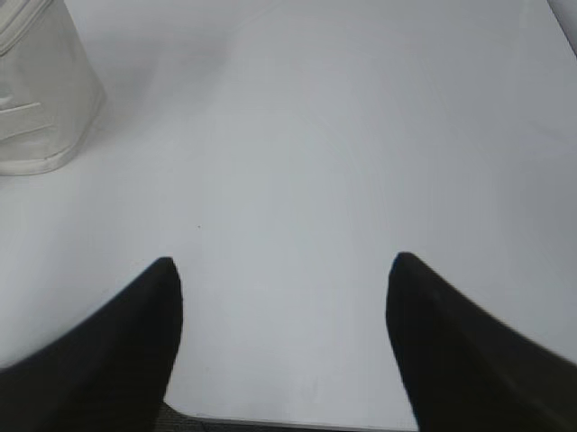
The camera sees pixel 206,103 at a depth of 43.4 centimeters.
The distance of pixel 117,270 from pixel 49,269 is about 5.3 centimeters.
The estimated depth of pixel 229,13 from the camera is 51.5 centimeters.
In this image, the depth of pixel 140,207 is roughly 36.5 centimeters.
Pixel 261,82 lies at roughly 44.6 centimeters from the camera.
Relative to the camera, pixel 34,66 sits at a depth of 31.2 centimeters.
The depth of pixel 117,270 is 33.2 centimeters.
